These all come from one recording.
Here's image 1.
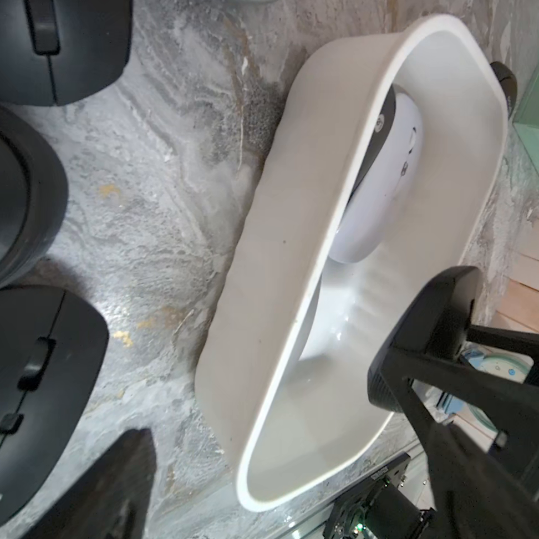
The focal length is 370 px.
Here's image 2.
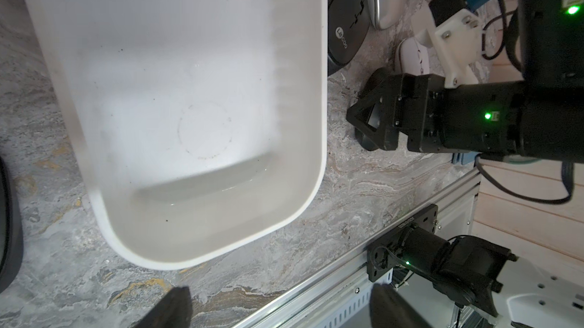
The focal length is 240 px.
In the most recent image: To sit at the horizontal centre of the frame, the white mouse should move left.
